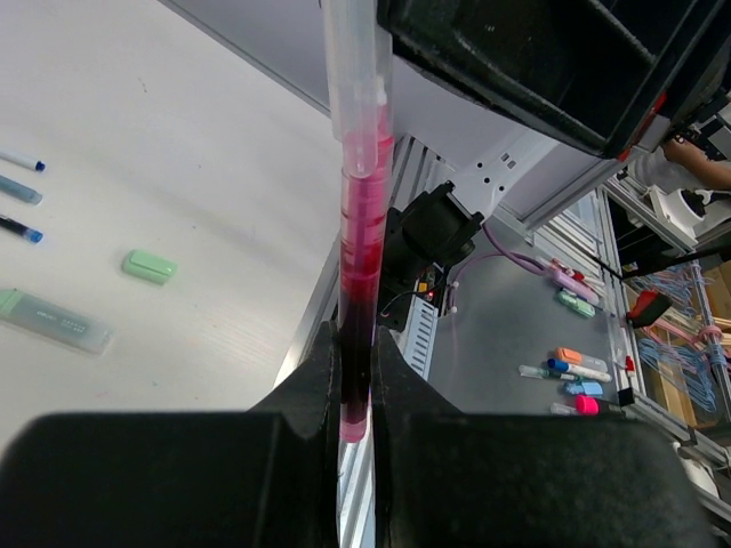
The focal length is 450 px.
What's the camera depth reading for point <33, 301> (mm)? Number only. 358
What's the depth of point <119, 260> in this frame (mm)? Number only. 421
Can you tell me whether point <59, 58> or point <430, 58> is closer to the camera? point <430, 58>
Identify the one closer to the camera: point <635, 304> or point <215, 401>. point <215, 401>
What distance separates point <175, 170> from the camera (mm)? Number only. 505
